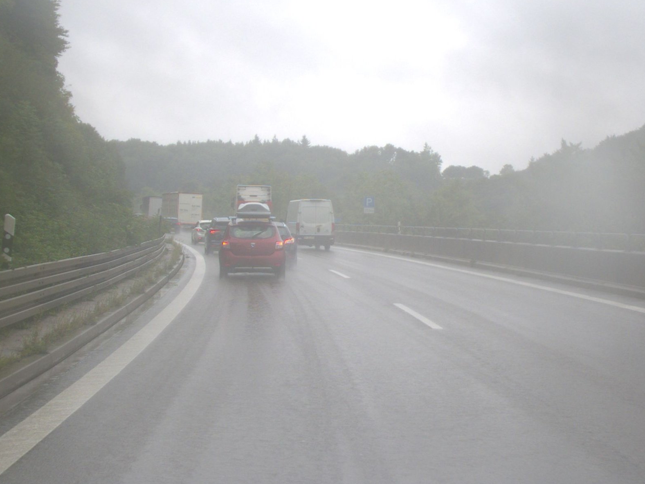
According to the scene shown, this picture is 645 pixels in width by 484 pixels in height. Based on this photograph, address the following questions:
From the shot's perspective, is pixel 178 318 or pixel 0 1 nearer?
pixel 178 318

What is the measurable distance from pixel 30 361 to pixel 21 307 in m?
2.45

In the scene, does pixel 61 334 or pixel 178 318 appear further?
pixel 178 318

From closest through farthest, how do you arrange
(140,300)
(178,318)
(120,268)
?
1. (178,318)
2. (140,300)
3. (120,268)

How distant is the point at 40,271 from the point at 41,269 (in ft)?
0.15

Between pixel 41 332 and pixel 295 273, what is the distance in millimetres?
18660

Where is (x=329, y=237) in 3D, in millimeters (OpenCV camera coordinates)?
(340, -221, 69136)

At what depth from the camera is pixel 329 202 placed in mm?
69273

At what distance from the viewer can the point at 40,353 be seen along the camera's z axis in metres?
14.4

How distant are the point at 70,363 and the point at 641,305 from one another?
43.3 feet

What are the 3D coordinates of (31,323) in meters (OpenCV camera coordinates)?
(-3.59, 1.00, 17.34)

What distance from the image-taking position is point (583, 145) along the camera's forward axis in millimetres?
74363

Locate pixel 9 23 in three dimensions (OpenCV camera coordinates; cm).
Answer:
(-1082, -751, 4850)

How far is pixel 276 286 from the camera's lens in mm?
35184

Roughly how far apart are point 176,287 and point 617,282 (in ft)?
32.2

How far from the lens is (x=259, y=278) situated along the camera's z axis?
115 ft

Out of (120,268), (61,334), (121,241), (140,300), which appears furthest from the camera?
(121,241)

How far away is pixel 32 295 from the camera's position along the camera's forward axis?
1882cm

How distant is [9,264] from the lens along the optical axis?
17.9m

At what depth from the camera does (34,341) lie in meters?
14.7

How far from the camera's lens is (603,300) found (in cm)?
2681

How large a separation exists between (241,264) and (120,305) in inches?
534

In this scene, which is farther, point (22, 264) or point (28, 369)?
point (22, 264)
